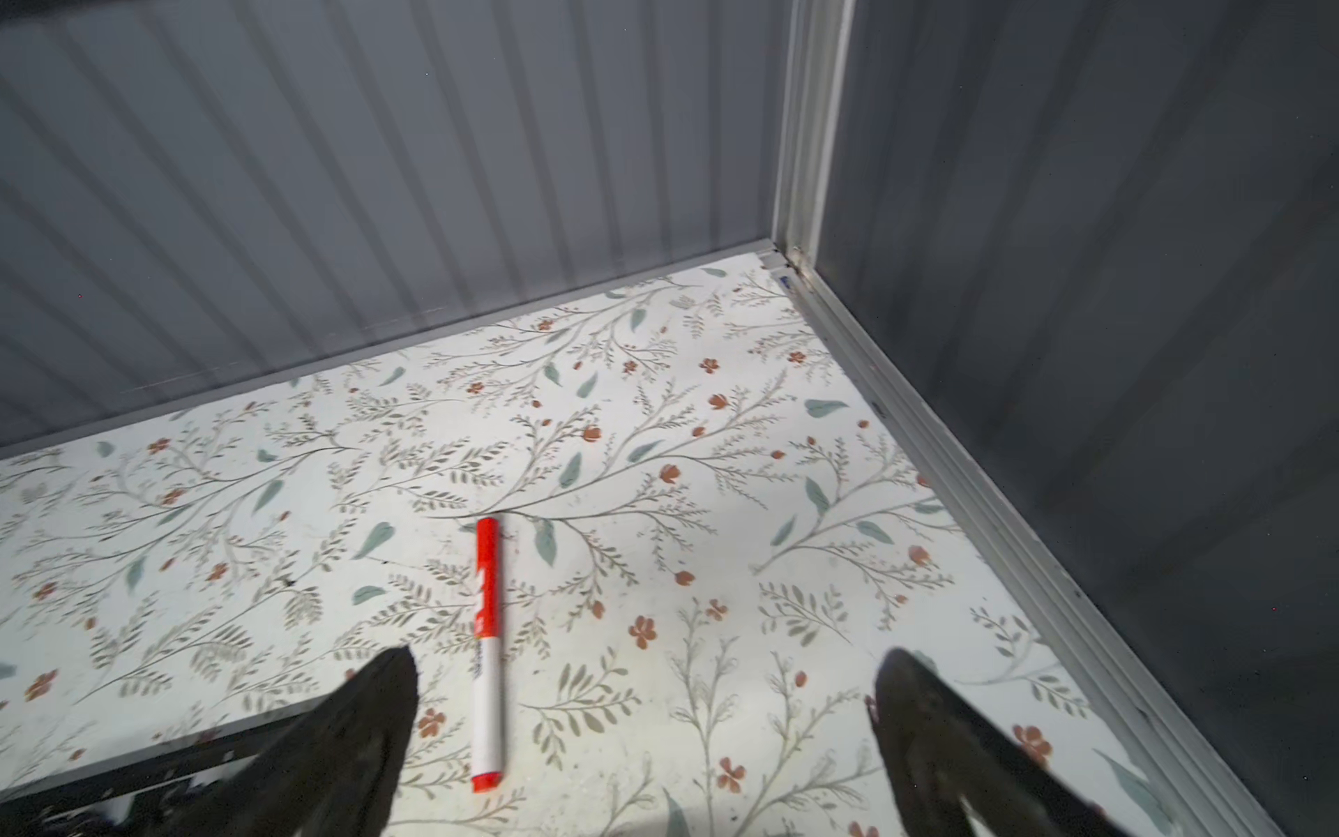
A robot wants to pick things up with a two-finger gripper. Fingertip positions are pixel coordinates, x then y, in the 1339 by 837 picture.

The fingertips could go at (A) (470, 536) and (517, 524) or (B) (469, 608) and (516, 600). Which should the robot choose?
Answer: B

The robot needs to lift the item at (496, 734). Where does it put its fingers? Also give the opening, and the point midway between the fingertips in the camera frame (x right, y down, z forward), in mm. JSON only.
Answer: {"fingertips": [[464, 644], [520, 629]], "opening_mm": 34, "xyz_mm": [-94, 131, 287]}

